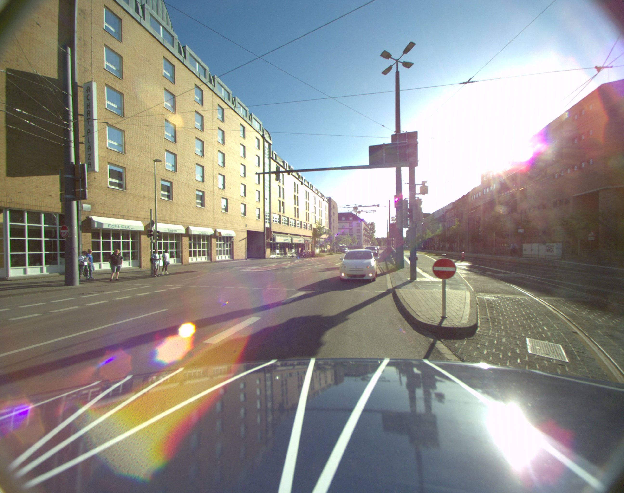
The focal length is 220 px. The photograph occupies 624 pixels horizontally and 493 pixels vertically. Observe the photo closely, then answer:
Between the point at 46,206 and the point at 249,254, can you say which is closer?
the point at 46,206

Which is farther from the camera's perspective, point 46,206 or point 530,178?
point 530,178

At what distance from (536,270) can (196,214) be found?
28016 mm

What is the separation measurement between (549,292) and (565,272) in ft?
25.6

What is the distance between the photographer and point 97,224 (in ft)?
47.9

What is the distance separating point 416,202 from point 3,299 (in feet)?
56.2

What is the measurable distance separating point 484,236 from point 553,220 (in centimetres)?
2533

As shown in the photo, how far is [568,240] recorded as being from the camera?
3211 cm

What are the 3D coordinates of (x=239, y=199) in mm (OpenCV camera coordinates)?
(-9990, -6710, 29650)

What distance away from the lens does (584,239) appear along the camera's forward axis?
31.1 meters

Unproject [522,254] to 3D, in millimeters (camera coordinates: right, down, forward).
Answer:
(21761, 559, 22820)

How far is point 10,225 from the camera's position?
456 inches

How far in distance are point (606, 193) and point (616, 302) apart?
35760 mm

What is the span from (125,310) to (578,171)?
5029cm

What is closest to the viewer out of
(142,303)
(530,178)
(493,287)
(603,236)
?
(142,303)

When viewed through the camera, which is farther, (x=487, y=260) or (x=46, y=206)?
(x=487, y=260)

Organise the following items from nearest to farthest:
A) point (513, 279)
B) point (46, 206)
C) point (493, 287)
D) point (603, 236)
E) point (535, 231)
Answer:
point (493, 287) → point (513, 279) → point (46, 206) → point (603, 236) → point (535, 231)

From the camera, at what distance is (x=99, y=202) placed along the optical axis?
15.0 m

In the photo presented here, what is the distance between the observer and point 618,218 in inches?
1135

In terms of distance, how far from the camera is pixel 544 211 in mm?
36913

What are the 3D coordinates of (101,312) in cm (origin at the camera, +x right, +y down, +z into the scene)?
(-624, 186, 646)

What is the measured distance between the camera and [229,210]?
27.8 meters

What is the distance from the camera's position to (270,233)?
3898 cm
